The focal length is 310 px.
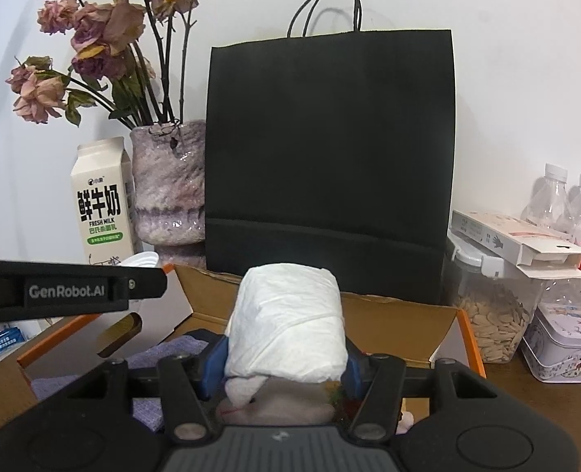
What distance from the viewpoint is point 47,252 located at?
2.216ft

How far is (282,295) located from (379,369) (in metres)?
0.054

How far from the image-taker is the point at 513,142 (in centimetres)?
29.0

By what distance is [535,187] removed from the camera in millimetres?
292

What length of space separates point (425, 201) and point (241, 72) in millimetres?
214

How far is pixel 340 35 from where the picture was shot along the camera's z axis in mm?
235

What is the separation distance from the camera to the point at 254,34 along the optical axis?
1.163 ft

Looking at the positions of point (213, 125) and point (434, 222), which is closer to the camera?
point (434, 222)

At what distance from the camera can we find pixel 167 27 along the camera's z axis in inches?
9.28

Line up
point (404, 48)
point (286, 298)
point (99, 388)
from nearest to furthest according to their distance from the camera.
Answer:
point (99, 388) → point (286, 298) → point (404, 48)

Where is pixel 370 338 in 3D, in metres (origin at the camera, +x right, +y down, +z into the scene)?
(0.080, 0.100, 0.282)

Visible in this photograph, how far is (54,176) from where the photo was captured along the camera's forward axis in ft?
1.889

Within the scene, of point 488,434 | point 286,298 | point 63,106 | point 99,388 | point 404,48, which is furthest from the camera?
point 63,106

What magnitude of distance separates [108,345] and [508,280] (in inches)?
15.01

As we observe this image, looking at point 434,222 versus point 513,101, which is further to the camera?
point 513,101

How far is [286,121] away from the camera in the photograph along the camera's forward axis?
0.274 meters

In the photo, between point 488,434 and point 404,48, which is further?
point 404,48

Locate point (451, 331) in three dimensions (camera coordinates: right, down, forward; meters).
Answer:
(0.149, 0.084, 0.242)

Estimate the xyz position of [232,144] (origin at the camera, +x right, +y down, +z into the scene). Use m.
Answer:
(-0.058, -0.094, 0.299)

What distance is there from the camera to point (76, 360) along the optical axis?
7.87 inches

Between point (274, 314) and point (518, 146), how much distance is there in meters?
0.367

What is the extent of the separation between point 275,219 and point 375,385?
0.240 metres

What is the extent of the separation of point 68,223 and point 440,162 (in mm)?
753
